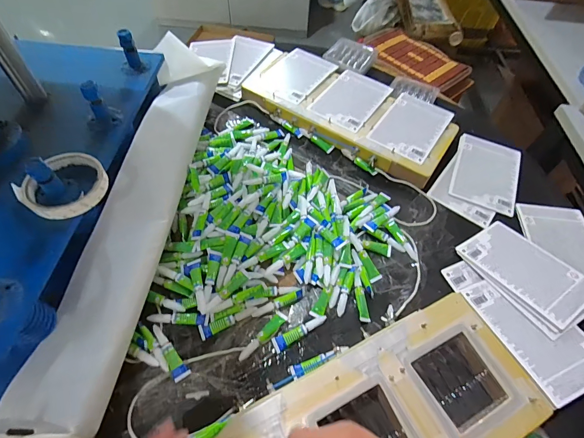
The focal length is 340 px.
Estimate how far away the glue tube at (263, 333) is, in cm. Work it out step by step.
Edge pixels: (283, 314), (241, 361)
True span ≈ 8.6 cm
Span in pixels = √((283 - 241)² + (361 - 314)²) = 63 px
Depth = focal length × true span / span in pixels = 340 × 8.6 / 63 = 46.4 cm
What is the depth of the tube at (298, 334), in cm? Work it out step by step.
Edge pixels: (273, 351), (325, 316)
True span ≈ 8.7 cm
Span in pixels = √((325 - 273)² + (351 - 316)²) = 63 px
Depth = focal length × true span / span in pixels = 340 × 8.7 / 63 = 47.0 cm
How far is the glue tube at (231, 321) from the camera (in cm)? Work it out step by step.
Edge pixels: (200, 336), (254, 306)
True span ≈ 8.6 cm
Span in pixels = √((254 - 200)² + (336 - 306)²) = 62 px
Depth = focal length × true span / span in pixels = 340 × 8.6 / 62 = 47.2 cm
